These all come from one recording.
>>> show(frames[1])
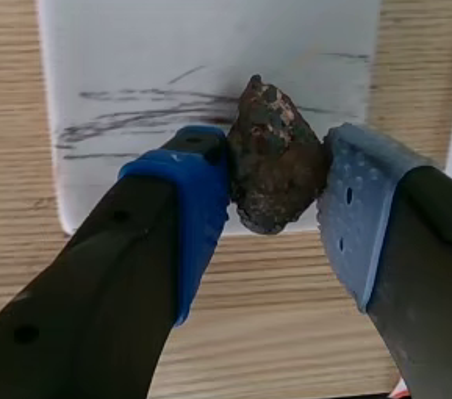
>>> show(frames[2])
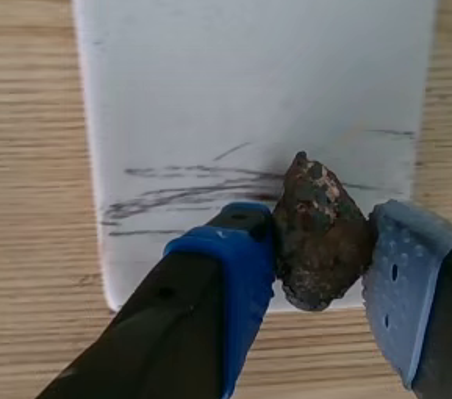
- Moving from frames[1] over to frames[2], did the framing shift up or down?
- up
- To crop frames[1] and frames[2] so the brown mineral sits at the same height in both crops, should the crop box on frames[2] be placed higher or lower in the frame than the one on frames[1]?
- lower
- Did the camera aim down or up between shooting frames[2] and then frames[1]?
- down
